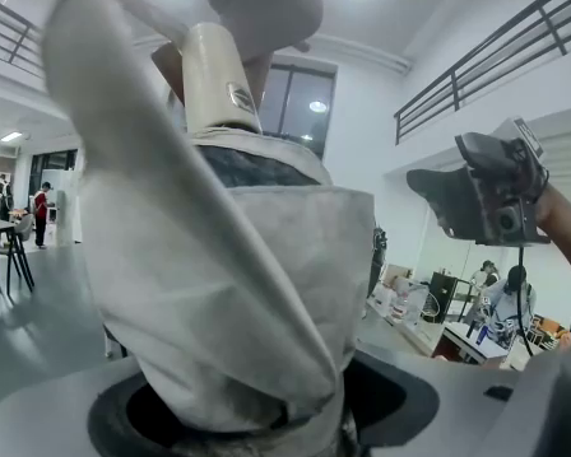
Taking depth into account, what's the distance between the point at (354, 178) and the point at (204, 256)? Answer: Roughly 3.59 meters in a straight line.
Distance from camera to the point at (354, 178) minus distance to the point at (204, 256): what is it? Answer: About 3.24 meters further away.
i need the depth for the point at (306, 127) Answer: 3.50 meters.
What's the camera depth reading for the point at (296, 97)? Answer: I'd estimate 3.49 meters.
Depth check: which is nearer the camera, the point at (409, 145) or the point at (319, 396)? Answer: Should be the point at (319, 396).
